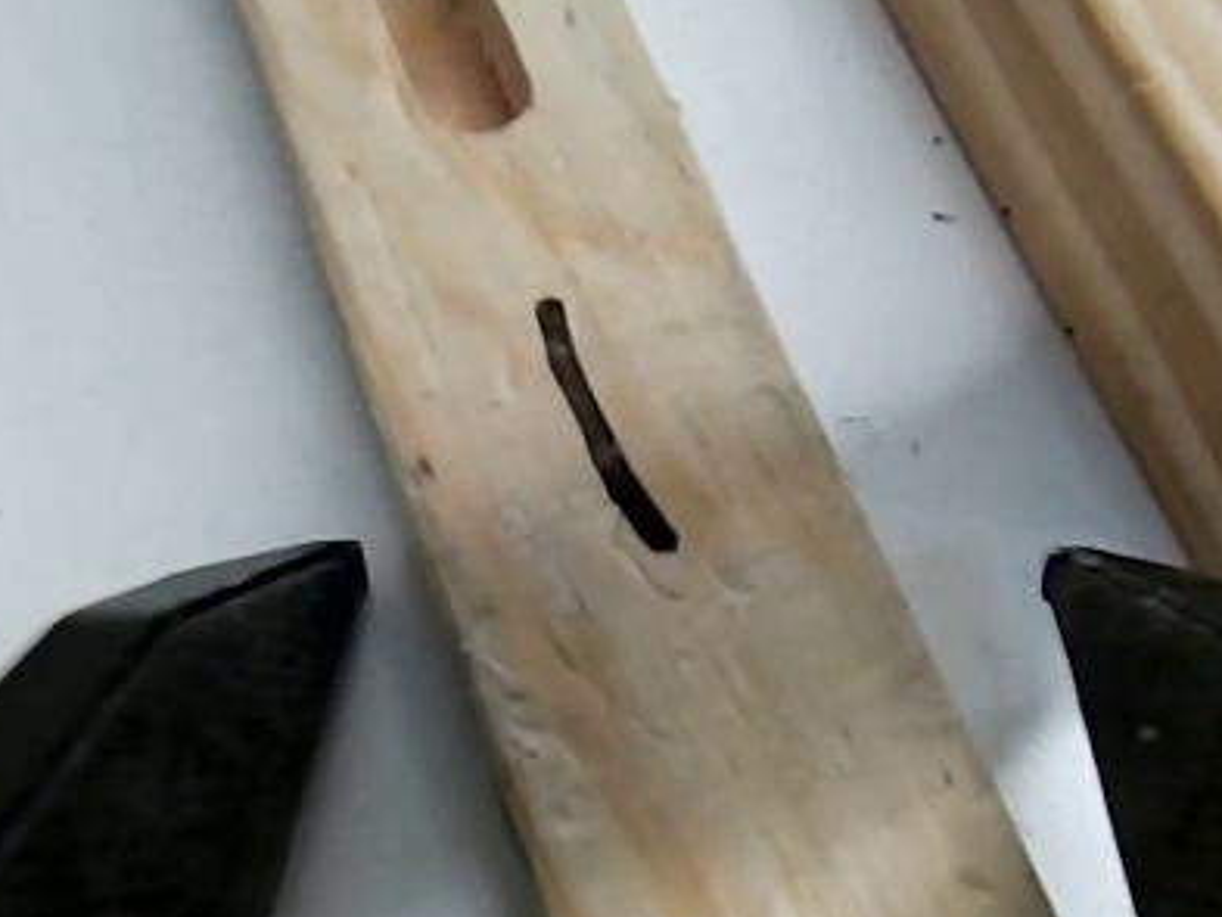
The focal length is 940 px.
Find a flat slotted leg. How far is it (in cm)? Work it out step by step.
Location: (589, 442)
Edge pixels: (395, 473), (757, 308)
Size in the image = √((757 − 395)² + (473 − 308)²) = 398 px
Real size ≈ 3.8 cm
Depth = focal length × real size / size in the image = 940 × 3.8 / 398 = 9.0 cm
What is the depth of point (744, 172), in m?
0.117
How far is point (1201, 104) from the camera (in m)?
0.096
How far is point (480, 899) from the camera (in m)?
0.090
